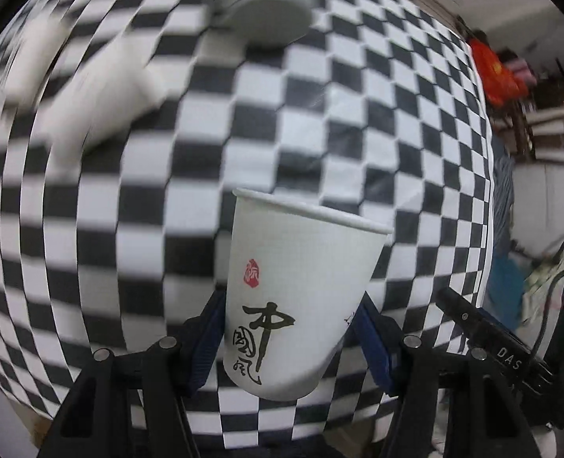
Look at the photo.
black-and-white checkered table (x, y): x=327, y=120
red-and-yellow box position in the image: Not in this picture.
